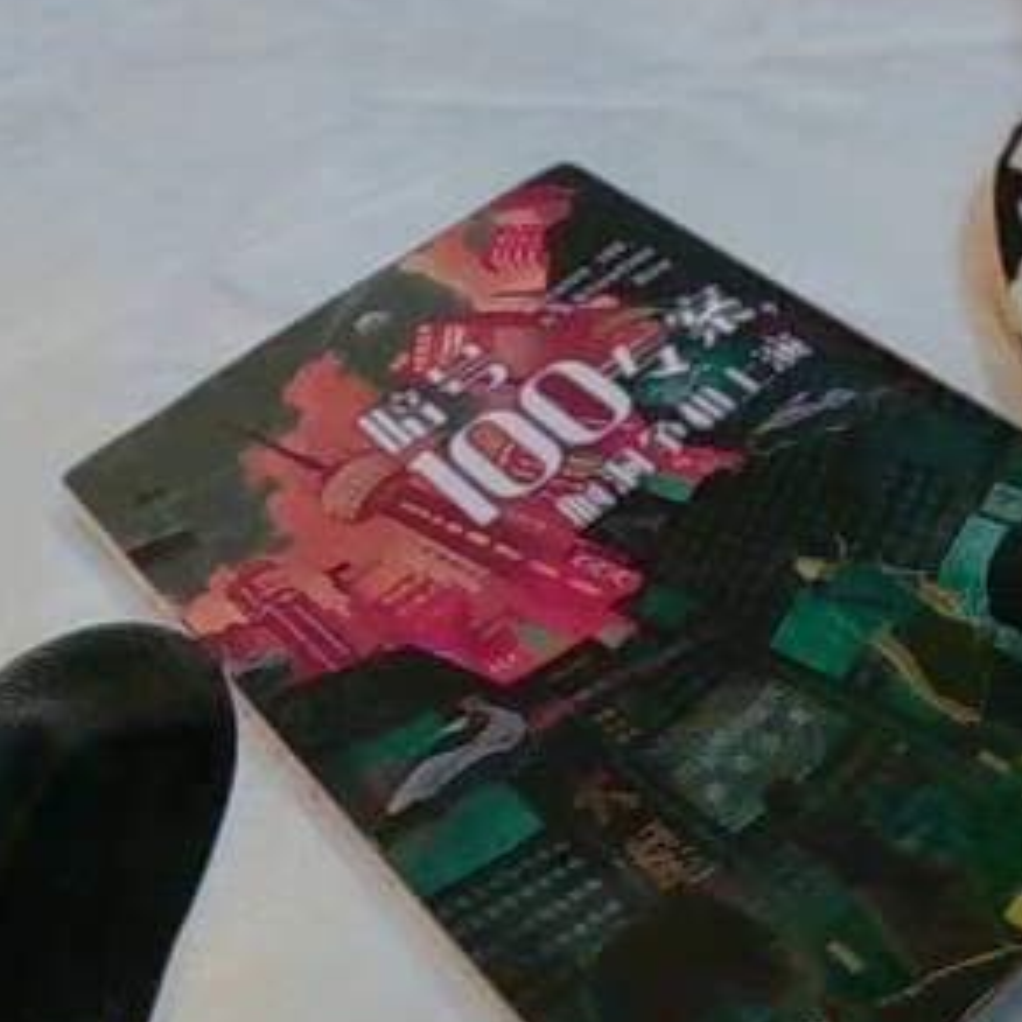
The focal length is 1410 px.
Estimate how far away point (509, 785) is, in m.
0.240
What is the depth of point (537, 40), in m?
0.407
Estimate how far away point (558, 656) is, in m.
0.254
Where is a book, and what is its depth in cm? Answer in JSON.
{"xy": [614, 663], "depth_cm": 25.2}
